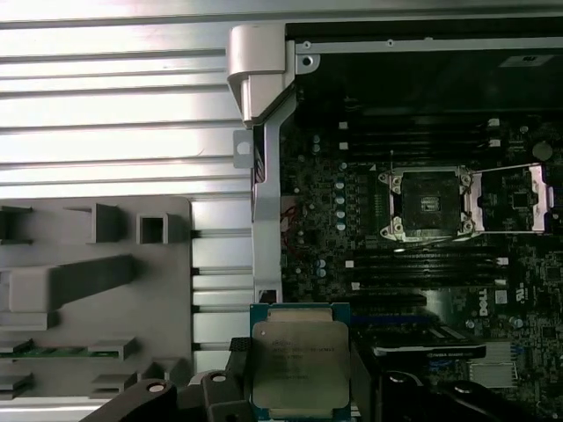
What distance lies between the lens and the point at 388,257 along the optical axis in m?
0.35

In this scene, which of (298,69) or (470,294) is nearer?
(298,69)

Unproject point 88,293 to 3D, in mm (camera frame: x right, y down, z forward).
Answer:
(-157, 65, 285)

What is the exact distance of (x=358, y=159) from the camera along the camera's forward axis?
35.1cm

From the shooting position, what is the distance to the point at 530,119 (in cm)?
35.2

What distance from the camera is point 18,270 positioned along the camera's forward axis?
0.23 metres

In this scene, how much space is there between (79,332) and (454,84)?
42.8 cm

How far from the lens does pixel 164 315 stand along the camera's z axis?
1.200 feet

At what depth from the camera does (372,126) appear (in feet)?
1.16

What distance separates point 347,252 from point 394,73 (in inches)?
6.79

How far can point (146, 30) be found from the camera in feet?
1.26

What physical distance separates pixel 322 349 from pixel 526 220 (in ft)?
1.01

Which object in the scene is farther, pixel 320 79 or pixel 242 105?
pixel 320 79

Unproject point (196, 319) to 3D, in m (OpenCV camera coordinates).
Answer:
(-0.088, 0.111, 0.369)

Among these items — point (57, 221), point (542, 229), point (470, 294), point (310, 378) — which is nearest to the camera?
point (310, 378)

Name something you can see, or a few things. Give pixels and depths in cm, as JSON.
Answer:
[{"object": "cpu", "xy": [299, 364], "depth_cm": 15.1}]

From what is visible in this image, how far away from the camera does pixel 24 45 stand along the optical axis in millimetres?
387

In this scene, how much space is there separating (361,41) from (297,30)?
38 mm
